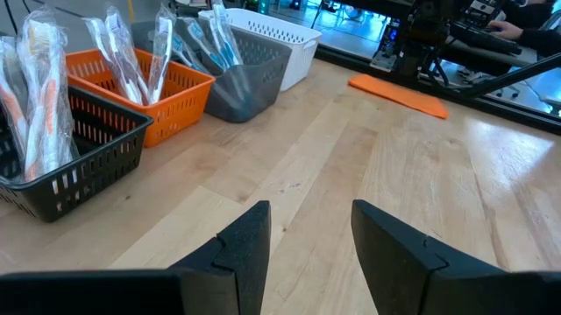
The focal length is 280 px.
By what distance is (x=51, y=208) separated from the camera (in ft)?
0.67

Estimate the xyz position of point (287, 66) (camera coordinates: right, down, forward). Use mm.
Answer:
(8, -151, 453)

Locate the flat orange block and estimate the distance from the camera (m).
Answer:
(399,93), 0.596 m

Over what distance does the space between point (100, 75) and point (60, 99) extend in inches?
4.53

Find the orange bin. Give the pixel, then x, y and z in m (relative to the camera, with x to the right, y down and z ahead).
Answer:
(180,103), at (-0.111, -0.061, 0.305)

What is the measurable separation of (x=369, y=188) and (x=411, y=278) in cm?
26.2

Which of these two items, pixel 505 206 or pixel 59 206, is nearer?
pixel 59 206

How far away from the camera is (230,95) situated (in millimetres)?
354

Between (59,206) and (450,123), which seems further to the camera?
(450,123)

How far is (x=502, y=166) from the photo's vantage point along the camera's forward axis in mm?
420

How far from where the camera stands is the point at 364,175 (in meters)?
0.34

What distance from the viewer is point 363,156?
0.37 meters

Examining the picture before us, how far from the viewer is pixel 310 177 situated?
31.4 centimetres

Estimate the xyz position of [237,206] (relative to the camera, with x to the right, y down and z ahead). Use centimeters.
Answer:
(-4.1, 4.2, 26.0)

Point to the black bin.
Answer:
(103, 143)

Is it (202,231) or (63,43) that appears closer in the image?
(202,231)

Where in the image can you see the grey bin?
[261, 68]

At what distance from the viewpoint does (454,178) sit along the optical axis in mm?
367

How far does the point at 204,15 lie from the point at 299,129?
25.9 centimetres

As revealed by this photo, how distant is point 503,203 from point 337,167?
20.9cm

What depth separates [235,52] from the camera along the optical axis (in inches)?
16.03
